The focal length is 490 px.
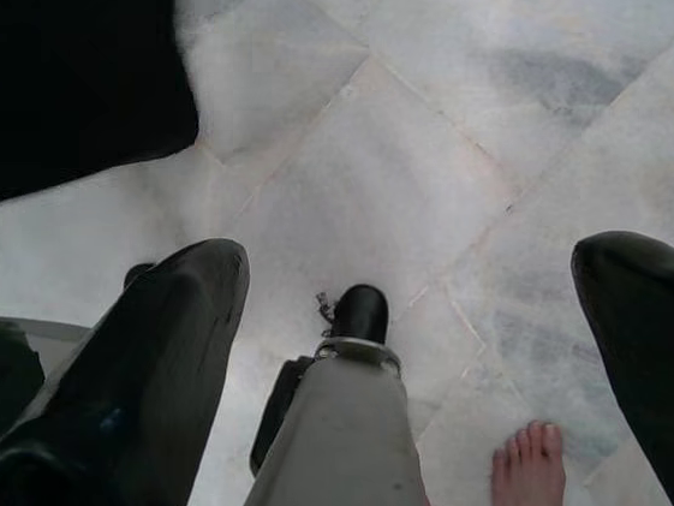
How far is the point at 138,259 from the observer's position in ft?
2.217

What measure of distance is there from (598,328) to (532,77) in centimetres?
62.5

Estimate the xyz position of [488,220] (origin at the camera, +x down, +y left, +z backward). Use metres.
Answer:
(-0.043, -0.200, -0.631)

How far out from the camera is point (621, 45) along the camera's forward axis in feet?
2.025

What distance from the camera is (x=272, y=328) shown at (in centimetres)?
64.7

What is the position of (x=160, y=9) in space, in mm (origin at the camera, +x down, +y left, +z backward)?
(-309, 223, -609)

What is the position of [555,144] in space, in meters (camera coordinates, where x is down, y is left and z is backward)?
(-0.143, -0.290, -0.627)

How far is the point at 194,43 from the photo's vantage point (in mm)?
656

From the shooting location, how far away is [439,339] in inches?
24.96

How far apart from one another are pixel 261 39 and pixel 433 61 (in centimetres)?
23.3

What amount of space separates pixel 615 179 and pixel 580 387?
0.902ft

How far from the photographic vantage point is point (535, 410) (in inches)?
24.54

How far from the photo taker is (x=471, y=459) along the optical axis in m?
0.635

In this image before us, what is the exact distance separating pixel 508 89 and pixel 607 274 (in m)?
0.611

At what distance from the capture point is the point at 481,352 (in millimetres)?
632

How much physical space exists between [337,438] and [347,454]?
0.013m

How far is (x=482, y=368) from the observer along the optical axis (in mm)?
632

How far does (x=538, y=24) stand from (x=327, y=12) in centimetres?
28.0
